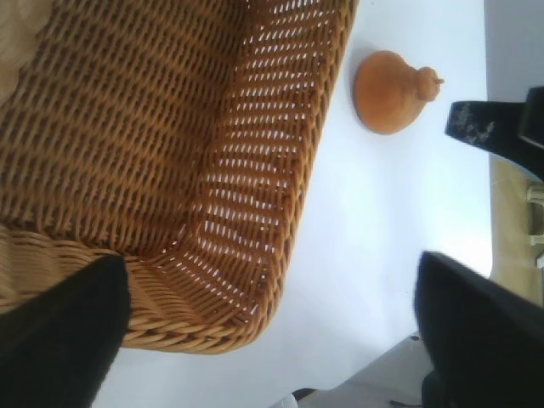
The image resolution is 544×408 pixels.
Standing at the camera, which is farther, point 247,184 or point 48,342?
point 247,184

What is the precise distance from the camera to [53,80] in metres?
0.24

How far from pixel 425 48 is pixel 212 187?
0.37m

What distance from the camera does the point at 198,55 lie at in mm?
302

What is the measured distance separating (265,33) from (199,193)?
0.406 feet

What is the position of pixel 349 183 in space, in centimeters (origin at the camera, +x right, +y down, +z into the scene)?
(7.5, -0.9, 45.3)

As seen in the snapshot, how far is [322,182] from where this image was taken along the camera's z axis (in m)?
0.43

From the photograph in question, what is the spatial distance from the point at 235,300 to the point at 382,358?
0.32 metres

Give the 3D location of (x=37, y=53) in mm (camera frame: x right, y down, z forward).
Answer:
(-128, -74, 236)

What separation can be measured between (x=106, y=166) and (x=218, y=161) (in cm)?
7.4

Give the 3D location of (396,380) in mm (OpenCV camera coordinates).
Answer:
(143, 225, 529)

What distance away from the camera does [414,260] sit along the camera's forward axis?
0.12m

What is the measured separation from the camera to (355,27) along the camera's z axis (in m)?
0.45

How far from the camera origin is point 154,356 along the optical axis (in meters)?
0.31

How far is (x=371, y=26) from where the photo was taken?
464 millimetres

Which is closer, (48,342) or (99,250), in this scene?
(48,342)

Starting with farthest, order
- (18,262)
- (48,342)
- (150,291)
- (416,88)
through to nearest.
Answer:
(416,88) → (150,291) → (18,262) → (48,342)

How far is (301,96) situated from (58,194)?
0.15 meters

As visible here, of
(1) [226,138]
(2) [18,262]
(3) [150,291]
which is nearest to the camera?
(2) [18,262]

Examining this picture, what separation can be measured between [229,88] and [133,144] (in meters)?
0.08

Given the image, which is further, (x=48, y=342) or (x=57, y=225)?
(x=57, y=225)

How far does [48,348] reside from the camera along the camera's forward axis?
7.6 centimetres

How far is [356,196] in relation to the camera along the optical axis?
46.2 centimetres
